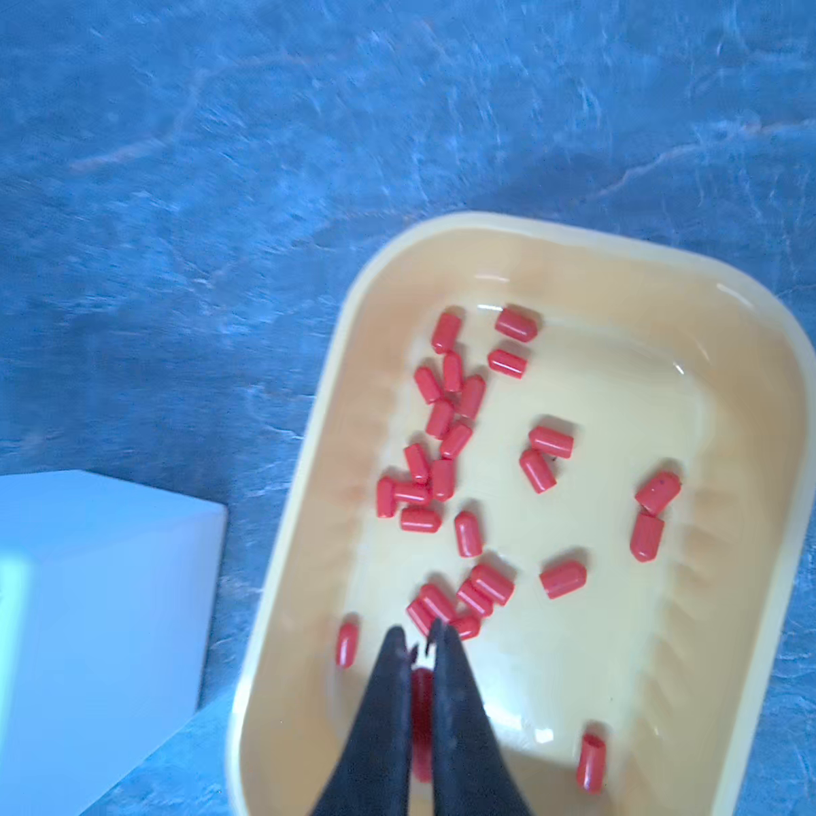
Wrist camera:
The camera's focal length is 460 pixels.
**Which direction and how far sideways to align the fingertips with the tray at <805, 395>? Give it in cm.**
right: 11.8 centimeters

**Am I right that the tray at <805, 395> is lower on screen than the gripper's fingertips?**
no

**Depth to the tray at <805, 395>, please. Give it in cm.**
approx. 13.9 centimeters

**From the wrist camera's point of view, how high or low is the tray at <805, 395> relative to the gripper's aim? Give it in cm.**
up: 2.6 centimeters

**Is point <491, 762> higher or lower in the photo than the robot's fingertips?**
lower

